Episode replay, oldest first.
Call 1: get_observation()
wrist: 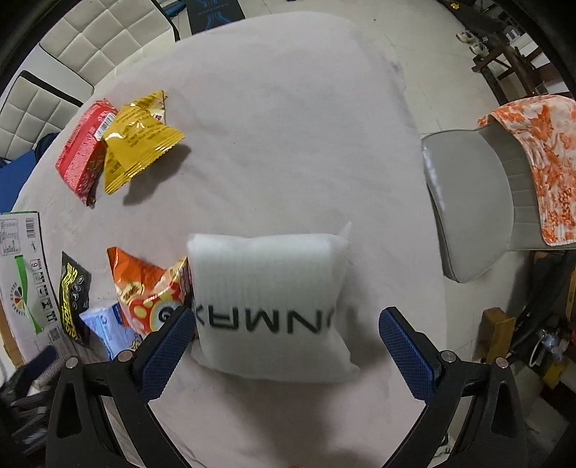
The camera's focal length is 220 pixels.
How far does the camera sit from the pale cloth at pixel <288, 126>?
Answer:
Roughly 0.151m.
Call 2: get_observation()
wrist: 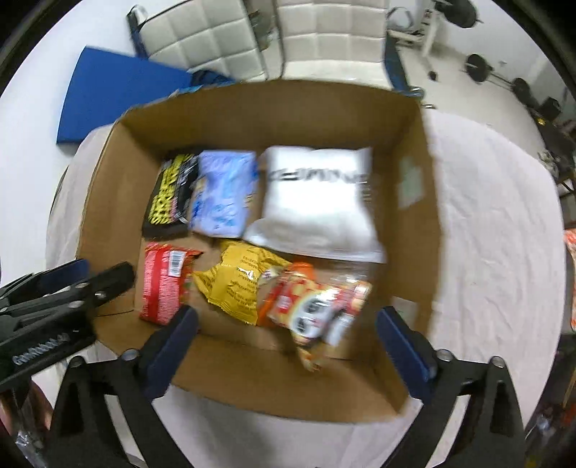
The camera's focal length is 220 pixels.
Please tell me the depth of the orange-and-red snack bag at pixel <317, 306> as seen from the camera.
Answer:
Roughly 0.165m.
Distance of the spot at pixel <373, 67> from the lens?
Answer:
Roughly 0.609m.
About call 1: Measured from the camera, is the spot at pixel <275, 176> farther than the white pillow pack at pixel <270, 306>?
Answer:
Yes.
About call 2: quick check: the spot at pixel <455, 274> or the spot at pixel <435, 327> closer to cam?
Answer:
The spot at pixel <435, 327>.
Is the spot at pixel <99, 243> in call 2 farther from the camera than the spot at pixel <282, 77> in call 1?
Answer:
Yes.
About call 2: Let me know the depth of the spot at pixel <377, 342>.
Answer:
Roughly 0.205m.
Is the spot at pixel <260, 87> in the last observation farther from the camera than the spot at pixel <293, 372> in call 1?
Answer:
Yes.
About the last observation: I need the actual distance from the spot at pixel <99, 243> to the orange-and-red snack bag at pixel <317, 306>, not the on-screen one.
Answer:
Roughly 0.252m.
